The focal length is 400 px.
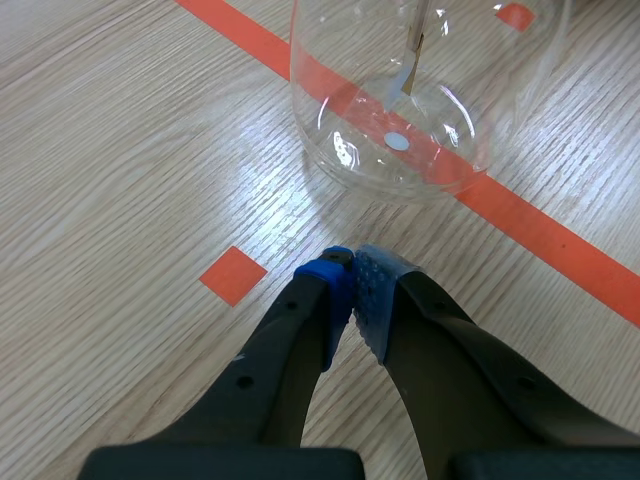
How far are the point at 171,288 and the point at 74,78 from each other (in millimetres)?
138

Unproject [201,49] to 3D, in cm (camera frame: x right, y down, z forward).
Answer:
(-6.7, -10.9, 21.4)

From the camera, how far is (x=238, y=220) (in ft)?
0.557

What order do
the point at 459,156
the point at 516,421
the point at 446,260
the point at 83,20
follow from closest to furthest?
the point at 516,421, the point at 446,260, the point at 459,156, the point at 83,20

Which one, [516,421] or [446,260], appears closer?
[516,421]

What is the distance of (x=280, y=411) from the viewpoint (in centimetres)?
6.6

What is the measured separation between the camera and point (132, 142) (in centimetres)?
18.9

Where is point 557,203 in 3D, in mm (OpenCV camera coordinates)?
(102, -19, 170)

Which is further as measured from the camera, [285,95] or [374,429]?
[285,95]

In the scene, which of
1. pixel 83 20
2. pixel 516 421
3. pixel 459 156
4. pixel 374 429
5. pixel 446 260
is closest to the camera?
pixel 516 421

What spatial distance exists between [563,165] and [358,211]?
0.097 meters

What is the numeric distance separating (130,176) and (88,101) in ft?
0.187

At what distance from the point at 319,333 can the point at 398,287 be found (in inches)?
0.89

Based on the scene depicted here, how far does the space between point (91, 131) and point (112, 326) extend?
10.2 cm

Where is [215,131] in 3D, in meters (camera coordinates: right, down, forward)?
(-0.052, -0.057, 0.190)

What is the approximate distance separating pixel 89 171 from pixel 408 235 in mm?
149

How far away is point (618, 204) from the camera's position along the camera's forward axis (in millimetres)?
169

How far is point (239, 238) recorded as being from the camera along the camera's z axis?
16.6 centimetres

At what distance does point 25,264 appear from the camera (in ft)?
0.535

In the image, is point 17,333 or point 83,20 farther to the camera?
point 83,20

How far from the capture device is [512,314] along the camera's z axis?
0.493 feet

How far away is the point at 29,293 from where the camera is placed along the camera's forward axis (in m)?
0.158

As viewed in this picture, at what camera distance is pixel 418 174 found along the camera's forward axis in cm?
17.7
